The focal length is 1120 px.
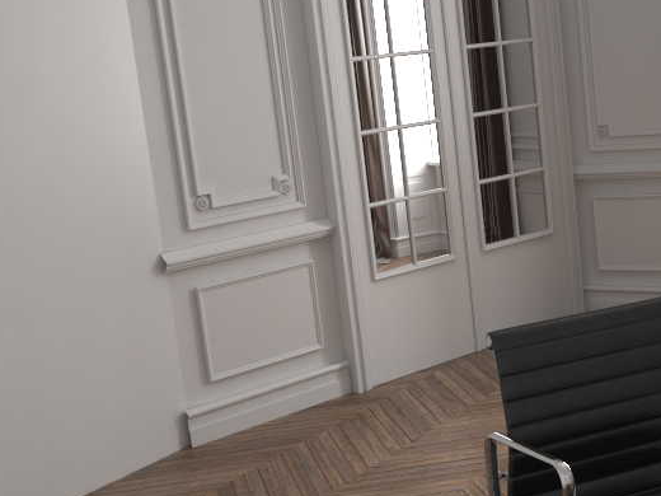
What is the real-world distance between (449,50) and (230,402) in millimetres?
1967

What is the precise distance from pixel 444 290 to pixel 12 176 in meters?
2.23

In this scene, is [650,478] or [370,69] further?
[370,69]

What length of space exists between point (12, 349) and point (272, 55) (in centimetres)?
167

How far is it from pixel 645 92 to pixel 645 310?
357cm

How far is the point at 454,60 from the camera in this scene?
540 cm

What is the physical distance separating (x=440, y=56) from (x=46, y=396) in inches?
95.8

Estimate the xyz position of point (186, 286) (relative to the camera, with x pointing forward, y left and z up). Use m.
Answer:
(4.69, 0.59, -0.16)

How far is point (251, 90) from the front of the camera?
481cm

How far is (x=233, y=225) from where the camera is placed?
4798 millimetres

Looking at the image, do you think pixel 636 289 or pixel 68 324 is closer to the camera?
pixel 68 324

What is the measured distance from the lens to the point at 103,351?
4.38 metres

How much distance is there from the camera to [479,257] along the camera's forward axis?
18.3 ft

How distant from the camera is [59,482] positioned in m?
4.22

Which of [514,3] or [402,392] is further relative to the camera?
[514,3]

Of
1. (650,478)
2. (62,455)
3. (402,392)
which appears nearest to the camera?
(650,478)

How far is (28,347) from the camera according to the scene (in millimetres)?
4116

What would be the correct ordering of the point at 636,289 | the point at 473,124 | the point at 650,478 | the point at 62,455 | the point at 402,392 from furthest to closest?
the point at 636,289
the point at 473,124
the point at 402,392
the point at 62,455
the point at 650,478

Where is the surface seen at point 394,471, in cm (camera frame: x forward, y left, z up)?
(413, -24, -82)

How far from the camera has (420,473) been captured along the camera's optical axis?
13.4 ft

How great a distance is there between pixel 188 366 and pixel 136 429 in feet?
1.15

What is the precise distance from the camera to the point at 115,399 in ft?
14.5

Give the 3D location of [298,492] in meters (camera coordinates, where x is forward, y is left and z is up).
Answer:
(4.05, 0.11, -0.88)
